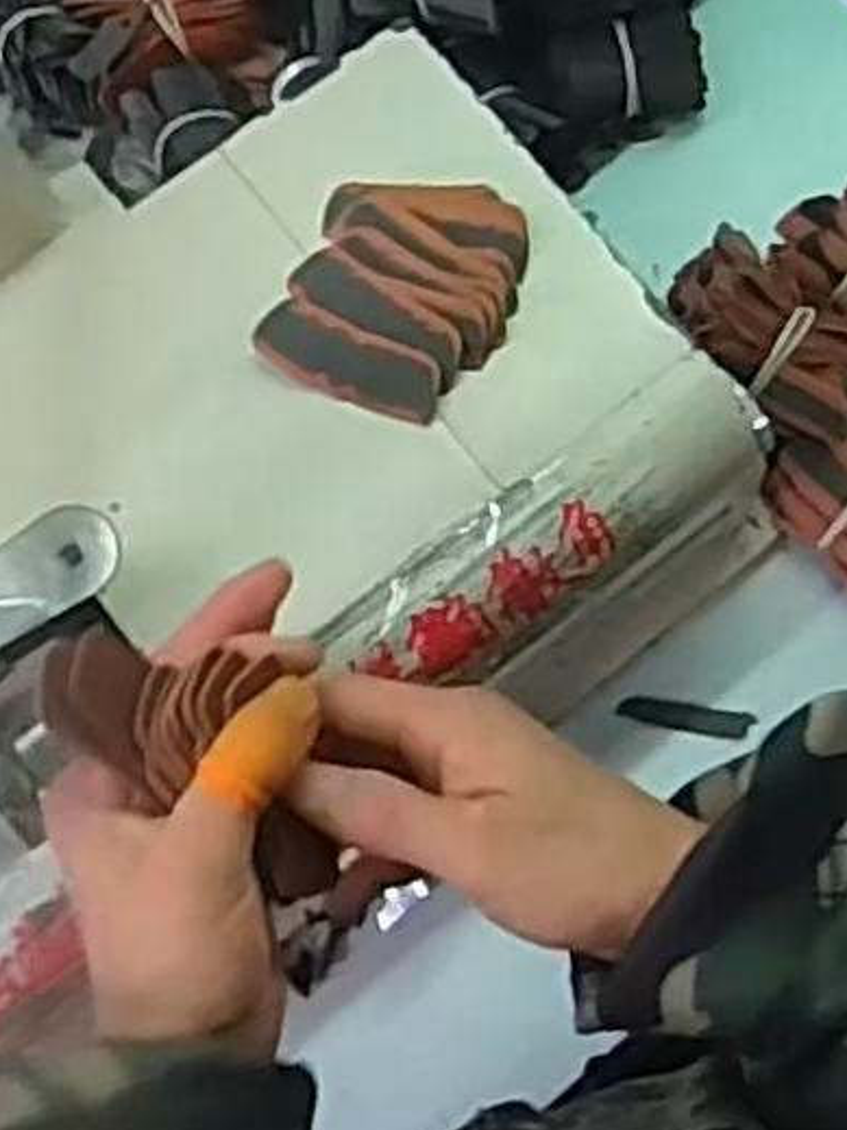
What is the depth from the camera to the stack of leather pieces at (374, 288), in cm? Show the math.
Edge pixels: (480, 185), (352, 407)
Physical span across the line of sight ≈ 9.3 cm
Span in the image = √((480 - 352)² + (407 - 185)²) = 256 px
Focal length ≈ 1500 px
Distance from the camera = focal length · physical span / span in the image = 1500 · 9.3 / 256 = 54.5 cm
